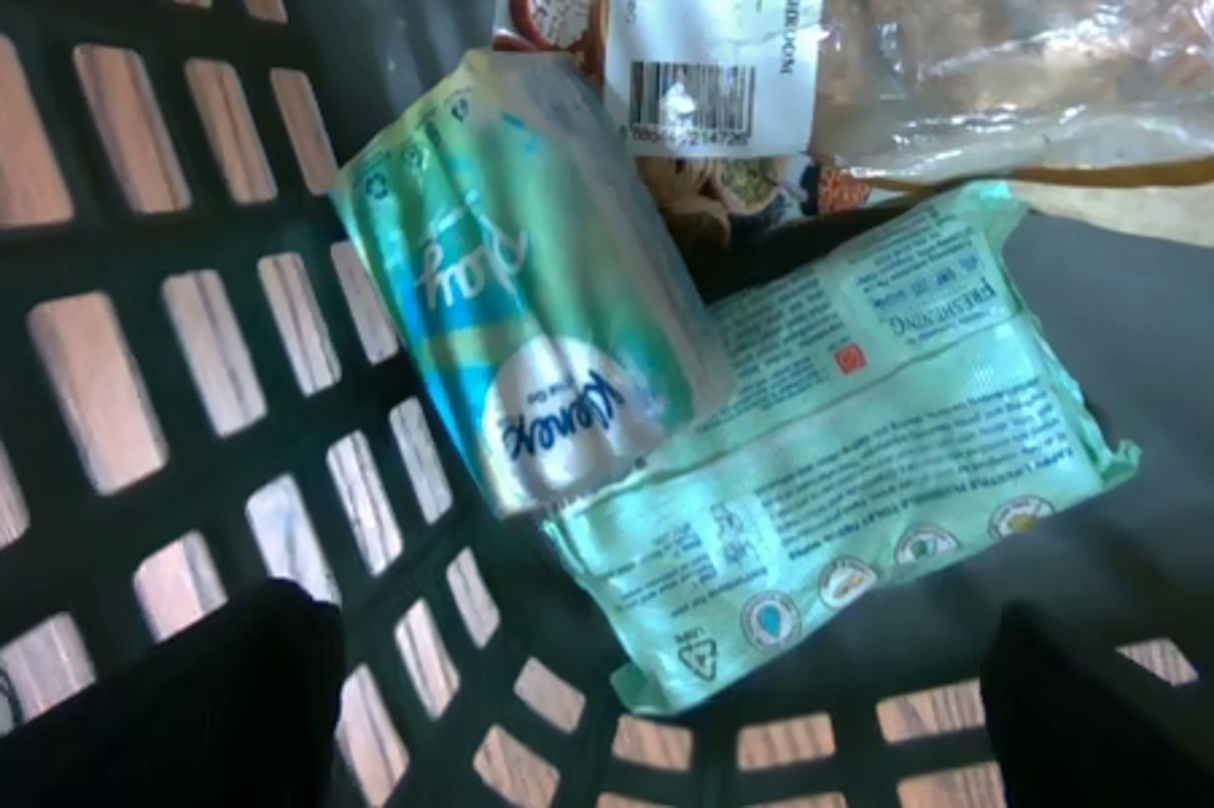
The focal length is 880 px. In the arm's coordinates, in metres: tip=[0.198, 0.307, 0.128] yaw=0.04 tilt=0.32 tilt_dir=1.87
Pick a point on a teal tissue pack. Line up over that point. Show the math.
Teal tissue pack: pixel (523, 297)
Where the gripper would land: (689, 428)
Gap right in the image ≈ -0.028 m
Gap up in the image ≈ 0.030 m
Image right, in the arm's axes = (cos(yaw), sin(yaw)) = (cos(0.04), sin(0.04)) = (0.999, 0.040)
Image up, in the arm's axes = (-sin(yaw), cos(yaw)) = (-0.040, 0.999)
Move = gap right × image right + gap up × image up = -0.028 × (0.999, 0.040) + 0.030 × (-0.040, 0.999) = (-0.029, 0.029) m
Target = tip + move = (0.198, 0.307) + (-0.029, 0.029) = (0.169, 0.336) m
Distance to move = √((-0.029)² + 0.029²) = 0.041 m
Lined up to begin with (within 0.02 m)? 0.041 ≥ 0.02, so no
